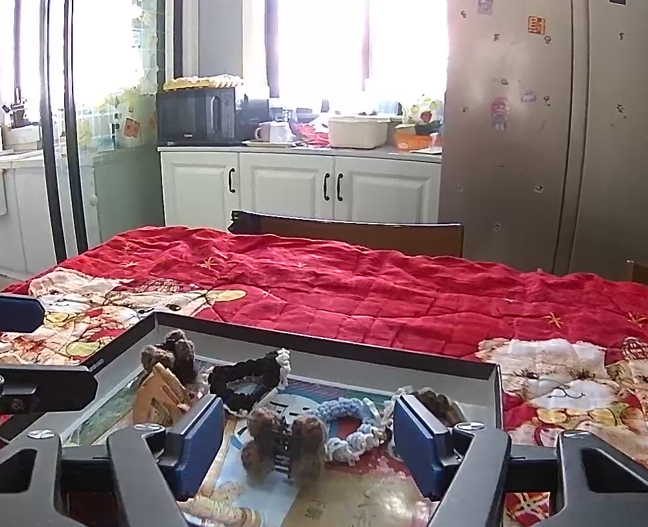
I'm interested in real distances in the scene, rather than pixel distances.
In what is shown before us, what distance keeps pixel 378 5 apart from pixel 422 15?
0.224m

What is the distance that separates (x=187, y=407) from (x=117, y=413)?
0.212 ft

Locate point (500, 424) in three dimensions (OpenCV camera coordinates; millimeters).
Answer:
(119, 106, 295)

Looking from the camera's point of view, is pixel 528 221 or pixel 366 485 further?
pixel 528 221

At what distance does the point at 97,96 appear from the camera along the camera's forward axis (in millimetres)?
1968

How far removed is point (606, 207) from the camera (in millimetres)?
1280

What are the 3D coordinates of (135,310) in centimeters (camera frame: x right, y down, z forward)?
(-22.4, 5.5, 54.1)

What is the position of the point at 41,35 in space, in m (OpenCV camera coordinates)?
(-1.140, -0.949, 1.571)

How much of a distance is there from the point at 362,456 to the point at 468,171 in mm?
1256

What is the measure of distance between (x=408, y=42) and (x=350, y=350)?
2071mm

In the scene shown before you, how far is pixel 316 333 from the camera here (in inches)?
19.44

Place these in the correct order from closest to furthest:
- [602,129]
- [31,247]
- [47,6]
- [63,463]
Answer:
1. [63,463]
2. [602,129]
3. [47,6]
4. [31,247]

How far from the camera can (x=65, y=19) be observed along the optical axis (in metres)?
1.599

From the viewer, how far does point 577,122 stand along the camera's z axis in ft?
4.104

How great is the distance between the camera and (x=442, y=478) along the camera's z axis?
0.301ft

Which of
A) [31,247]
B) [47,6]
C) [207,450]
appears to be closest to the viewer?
[207,450]

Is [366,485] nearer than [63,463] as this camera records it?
No

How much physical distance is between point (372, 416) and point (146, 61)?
2.392m

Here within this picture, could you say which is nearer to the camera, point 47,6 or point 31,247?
point 47,6

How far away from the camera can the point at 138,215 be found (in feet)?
7.607

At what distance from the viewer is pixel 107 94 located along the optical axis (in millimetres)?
2034

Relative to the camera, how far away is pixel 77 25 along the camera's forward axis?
5.663ft

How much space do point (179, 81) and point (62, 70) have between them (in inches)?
23.49
